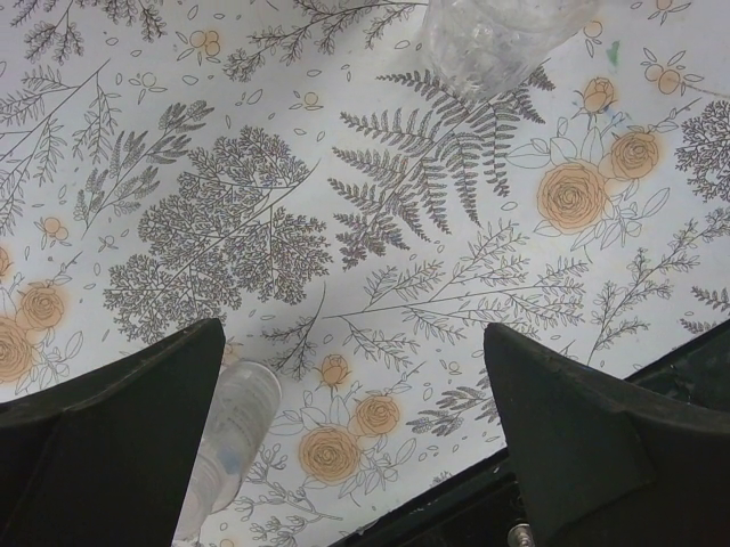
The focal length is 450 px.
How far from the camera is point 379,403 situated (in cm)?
27.9

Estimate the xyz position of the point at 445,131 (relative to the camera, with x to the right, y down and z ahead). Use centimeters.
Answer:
(5.1, -8.3, 25.4)

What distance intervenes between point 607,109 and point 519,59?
59 mm

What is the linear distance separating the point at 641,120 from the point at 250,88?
222mm

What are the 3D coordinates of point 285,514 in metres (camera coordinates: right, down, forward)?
(-0.046, 0.156, 0.293)

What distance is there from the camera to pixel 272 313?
0.27m

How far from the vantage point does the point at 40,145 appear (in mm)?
263

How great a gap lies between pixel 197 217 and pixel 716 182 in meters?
0.30

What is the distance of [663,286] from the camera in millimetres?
262

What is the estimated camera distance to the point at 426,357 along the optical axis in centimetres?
27.3

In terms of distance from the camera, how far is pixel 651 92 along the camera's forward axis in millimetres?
247

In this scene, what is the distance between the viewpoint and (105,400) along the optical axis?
84mm

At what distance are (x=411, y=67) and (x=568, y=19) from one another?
87mm

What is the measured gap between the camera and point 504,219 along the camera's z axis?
0.852 ft

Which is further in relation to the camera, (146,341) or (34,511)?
(146,341)

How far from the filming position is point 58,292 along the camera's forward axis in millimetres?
276

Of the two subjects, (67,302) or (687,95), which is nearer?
(687,95)

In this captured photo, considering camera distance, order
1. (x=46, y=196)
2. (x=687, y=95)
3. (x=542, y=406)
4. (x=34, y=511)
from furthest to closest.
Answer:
(x=46, y=196) > (x=687, y=95) > (x=542, y=406) > (x=34, y=511)

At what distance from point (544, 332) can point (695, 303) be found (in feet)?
0.29

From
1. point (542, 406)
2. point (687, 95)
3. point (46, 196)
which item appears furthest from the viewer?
point (46, 196)

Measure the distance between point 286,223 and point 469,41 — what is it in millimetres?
142

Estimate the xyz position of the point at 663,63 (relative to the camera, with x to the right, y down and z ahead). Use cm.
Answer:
(17.0, -11.9, 24.4)
